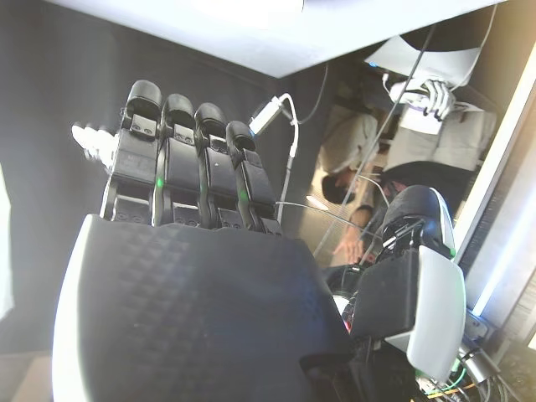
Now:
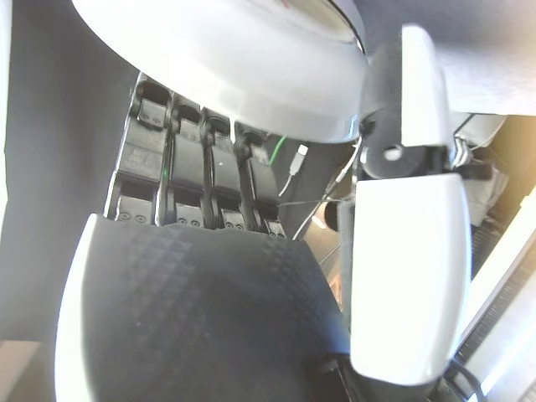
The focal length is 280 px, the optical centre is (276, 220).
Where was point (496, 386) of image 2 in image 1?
[495, 291]
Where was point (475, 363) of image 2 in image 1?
[473, 276]
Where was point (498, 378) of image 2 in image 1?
[496, 283]
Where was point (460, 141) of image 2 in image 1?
[438, 84]
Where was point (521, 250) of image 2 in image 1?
[501, 160]
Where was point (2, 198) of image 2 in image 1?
[4, 204]
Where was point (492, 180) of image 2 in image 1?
[479, 121]
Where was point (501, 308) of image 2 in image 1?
[490, 219]
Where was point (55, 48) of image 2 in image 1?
[28, 54]
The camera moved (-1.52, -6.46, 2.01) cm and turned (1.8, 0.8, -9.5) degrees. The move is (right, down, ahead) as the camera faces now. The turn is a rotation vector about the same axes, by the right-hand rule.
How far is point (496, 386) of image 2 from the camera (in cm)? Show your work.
Match in image 1: (495, 291)
Lens distortion: too large to triangulate
Depth by eye ~ 37.3 cm
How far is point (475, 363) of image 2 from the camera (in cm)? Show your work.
Match in image 1: (473, 276)
Lens distortion: too large to triangulate
Depth by eye ~ 40.5 cm
